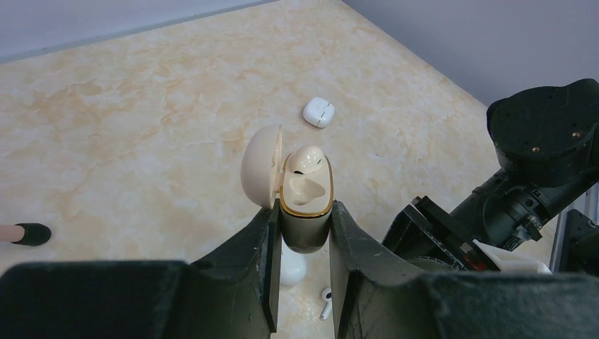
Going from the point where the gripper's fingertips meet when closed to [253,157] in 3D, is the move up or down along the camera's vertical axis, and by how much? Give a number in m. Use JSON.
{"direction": "up", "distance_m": 0.024}

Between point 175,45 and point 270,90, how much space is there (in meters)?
0.169

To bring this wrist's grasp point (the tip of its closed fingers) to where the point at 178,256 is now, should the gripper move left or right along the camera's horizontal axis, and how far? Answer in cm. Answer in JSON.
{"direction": "left", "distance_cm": 12.7}

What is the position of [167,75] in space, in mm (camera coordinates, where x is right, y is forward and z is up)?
(-201, 445, 138)

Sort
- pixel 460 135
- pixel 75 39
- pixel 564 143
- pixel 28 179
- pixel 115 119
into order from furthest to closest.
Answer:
pixel 460 135, pixel 75 39, pixel 115 119, pixel 28 179, pixel 564 143

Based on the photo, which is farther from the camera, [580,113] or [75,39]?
[75,39]

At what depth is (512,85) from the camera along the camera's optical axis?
2.300 ft

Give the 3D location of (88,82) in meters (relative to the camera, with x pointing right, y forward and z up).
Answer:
(-0.283, 0.395, 0.114)

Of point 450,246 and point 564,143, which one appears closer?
point 564,143

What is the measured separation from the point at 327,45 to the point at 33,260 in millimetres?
576

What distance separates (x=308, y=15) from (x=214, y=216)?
53.5 centimetres

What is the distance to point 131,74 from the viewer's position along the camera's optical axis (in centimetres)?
42.5

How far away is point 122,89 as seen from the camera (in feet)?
1.328

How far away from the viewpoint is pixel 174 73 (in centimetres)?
45.1

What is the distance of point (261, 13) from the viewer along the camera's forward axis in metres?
0.626

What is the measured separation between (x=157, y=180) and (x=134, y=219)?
2.06 inches

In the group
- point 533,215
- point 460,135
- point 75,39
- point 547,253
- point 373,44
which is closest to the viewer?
point 533,215

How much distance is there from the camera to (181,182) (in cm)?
35.5

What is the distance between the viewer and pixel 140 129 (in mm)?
378

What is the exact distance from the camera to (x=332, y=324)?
0.314 m

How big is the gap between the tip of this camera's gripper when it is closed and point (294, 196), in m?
0.028

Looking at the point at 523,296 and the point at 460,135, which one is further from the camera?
the point at 460,135

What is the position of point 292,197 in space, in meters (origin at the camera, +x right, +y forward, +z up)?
(-0.005, 0.122, -0.011)

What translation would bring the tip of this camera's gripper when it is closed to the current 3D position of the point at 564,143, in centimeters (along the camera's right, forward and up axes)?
(16.6, 4.3, 3.6)

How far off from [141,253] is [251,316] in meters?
0.280

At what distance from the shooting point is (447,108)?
635 mm

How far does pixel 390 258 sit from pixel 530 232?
0.237m
